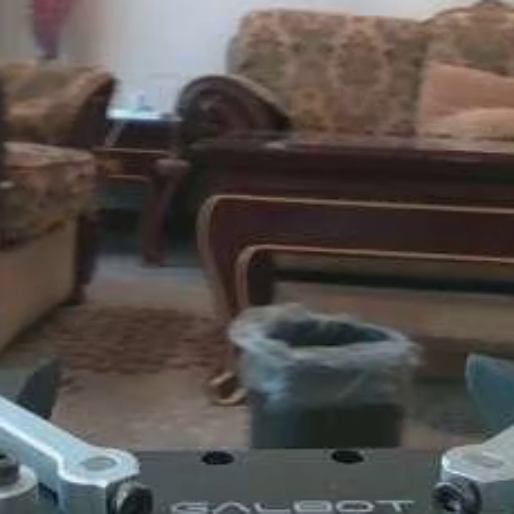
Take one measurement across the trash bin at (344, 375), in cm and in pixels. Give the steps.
Real span ≈ 23.2 cm
Edges: (239, 375), (414, 375)
Span in pixels = 414 − 239 = 175 px
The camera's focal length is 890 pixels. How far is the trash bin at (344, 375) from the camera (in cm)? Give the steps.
Depth = focal length × real span / span in pixels = 890 × 23.2 / 175 = 118.0 cm
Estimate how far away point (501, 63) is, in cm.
339.5
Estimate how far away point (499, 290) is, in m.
2.759
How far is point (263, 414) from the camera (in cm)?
117.8
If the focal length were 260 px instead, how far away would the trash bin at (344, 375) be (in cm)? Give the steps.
Depth = focal length × real span / span in pixels = 260 × 23.2 / 175 = 34.5 cm
